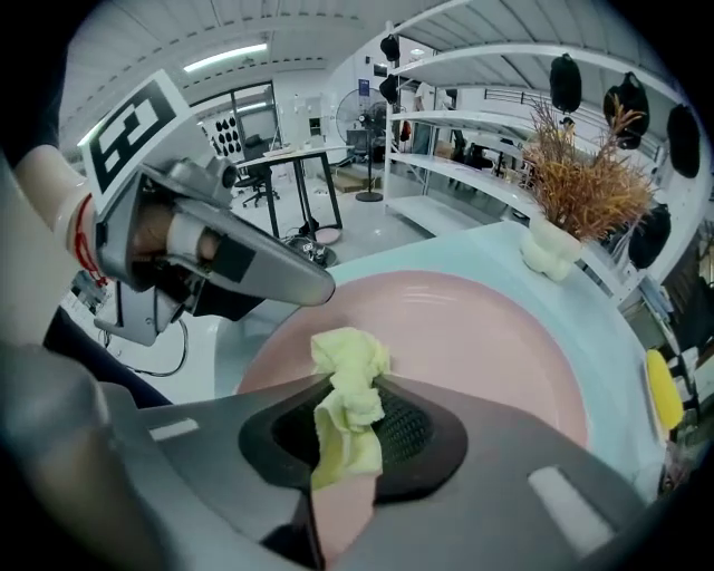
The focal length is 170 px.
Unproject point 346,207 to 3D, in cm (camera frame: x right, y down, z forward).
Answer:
(-11.7, -103.5, 201.7)

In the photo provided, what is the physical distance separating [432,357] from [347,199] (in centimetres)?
250.9

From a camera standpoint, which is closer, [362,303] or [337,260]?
[362,303]

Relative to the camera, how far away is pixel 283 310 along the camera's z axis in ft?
0.519

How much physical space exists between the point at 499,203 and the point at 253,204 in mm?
3641

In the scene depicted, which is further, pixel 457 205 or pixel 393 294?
pixel 457 205

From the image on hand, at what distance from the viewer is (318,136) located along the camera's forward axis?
9.584 feet

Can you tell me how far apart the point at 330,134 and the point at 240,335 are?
177.79 inches

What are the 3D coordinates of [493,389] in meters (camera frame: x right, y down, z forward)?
(0.108, 0.079, 0.098)

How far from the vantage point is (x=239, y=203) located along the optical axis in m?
2.586

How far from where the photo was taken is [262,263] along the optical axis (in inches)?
3.18

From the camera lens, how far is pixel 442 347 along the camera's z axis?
126 mm

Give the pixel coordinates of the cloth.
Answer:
(348, 380)

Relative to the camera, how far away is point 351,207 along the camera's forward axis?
79.11 inches

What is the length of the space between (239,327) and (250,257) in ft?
0.341

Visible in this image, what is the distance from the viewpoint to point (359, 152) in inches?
123.84

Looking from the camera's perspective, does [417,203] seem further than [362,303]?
Yes

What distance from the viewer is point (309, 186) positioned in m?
2.848
